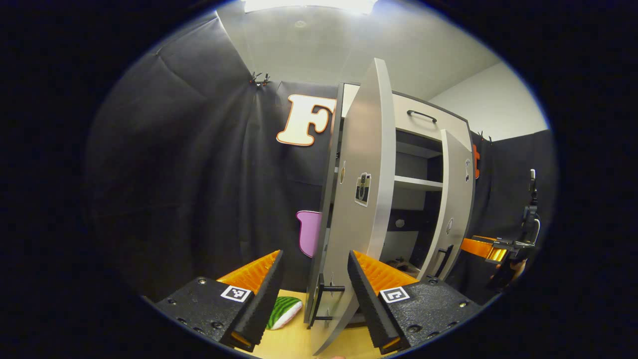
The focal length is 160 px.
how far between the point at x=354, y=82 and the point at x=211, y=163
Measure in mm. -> ~555 mm
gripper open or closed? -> Open.
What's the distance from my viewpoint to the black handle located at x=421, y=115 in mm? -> About 374 mm.
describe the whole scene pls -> A pale cabinet with open doors, dark inside and fitted with shelves, stands against black draped walls with a few large decorative letters on them, including an F. Two orange-tipped gripper fingers reach in from the bottom, and a green and white object lies on the light wood-coloured surface by the left one. Another orange and black gripper-like device is visible on the right.
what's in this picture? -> A fisheye wrist-camera view of a light-coloured cabinet with its doors open, in front of black draped walls, with gripper fingers at the bottom.
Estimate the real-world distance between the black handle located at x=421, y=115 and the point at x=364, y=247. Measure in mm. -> My estimate is 474 mm.
